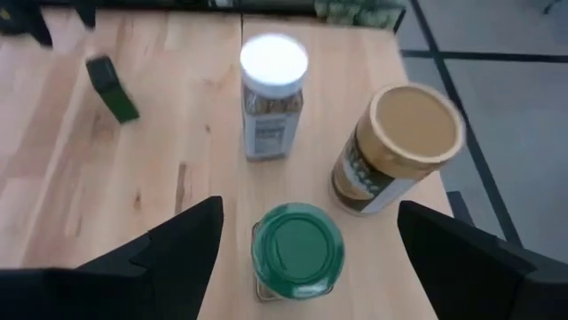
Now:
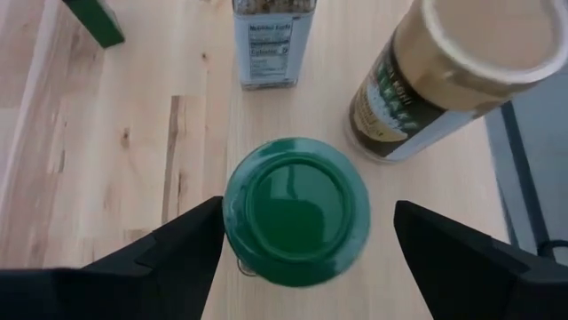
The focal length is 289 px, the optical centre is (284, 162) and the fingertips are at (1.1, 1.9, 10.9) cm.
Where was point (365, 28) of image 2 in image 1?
[338, 111]
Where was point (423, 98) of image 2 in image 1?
[379, 170]
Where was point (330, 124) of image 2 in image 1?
[317, 185]
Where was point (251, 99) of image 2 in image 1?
[254, 167]
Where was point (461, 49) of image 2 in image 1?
[396, 143]
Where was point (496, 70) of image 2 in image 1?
[418, 156]
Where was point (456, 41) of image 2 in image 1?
[392, 138]
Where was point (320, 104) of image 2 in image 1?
[308, 170]
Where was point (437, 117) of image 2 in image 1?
[390, 183]
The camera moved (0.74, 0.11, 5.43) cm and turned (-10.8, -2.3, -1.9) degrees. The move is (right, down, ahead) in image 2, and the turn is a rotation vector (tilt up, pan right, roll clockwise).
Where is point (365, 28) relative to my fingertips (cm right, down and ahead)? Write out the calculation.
Match in image 1: (338, 111)
Lens distortion: small
With the camera's turn undone = (338, 111) rotated by (10.8, 2.3, 1.9) degrees = (356, 54)
Shift in y = 54 - 28 = 26 px
Pixels from centre = 54 - 162 = -108 px
Depth = (focal length * move down - pixels from centre * move ahead) / shift = (289 * 0.11 - (-108) * 5.43) / 26 = (31.79 - (-586.44)) / 26 = 618.23 / 26 = 23.8 cm
Right of the camera = (x - centre x) * depth / focal length = (365 - 284) * 23.8 / 289 = 6.7 cm
Down from the camera = (y - centre y) * depth / focal length = (28 - 162) * 23.8 / 289 = -11.0 cm
Offset = (right, down, depth) - fingertips = (6.7, -11.0, 23.8) - (1.1, 1.9, 10.9) = (5.6, -12.9, 12.9) cm
Between the fingers? no
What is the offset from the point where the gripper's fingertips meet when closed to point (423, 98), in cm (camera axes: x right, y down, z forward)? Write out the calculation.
Match in image 1: (379, 170)
Lens distortion: small
With the camera's turn undone = (379, 170) rotated by (10.8, 2.3, 1.9) degrees = (394, 118)
Shift in x = 394 - 423 = -29 px
Pixels from centre = 394 - 284 = 110 px
Depth = (focal length * move right - pixels from centre * move ahead) / shift = (289 * 0.74 - 110 * 5.43) / (-29) = (213.86 - 597.3) / (-29) = -383.44 / (-29) = 13.2 cm
Right of the camera = (x - centre x) * depth / focal length = (423 - 284) * 13.2 / 289 = 6.3 cm
Down from the camera = (y - centre y) * depth / focal length = (98 - 162) * 13.2 / 289 = -2.9 cm
Offset = (right, down, depth) - fingertips = (6.3, -2.9, 13.2) - (1.1, 1.9, 10.9) = (5.2, -4.8, 2.3) cm
Between the fingers? no
